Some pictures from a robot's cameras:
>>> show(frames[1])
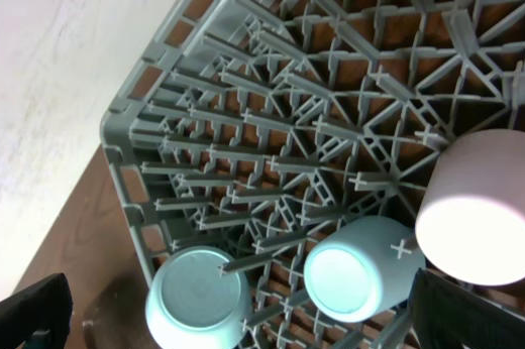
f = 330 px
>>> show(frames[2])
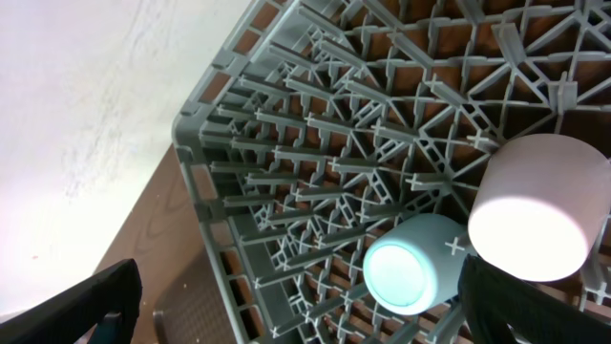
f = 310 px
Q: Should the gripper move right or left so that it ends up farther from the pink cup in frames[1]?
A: left
